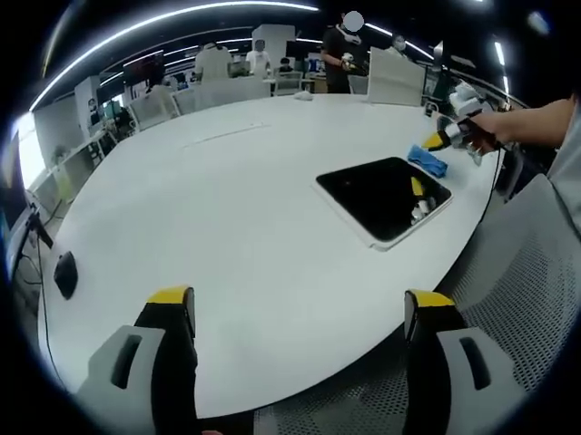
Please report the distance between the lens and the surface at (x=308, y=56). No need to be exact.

311 cm from the camera.

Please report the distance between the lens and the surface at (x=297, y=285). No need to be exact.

19 cm from the camera.

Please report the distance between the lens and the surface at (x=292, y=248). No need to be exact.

23 cm from the camera.

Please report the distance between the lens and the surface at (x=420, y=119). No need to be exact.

81 cm from the camera.

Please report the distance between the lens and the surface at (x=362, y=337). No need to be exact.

15 cm from the camera.

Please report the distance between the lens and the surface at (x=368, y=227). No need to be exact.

24 cm from the camera.

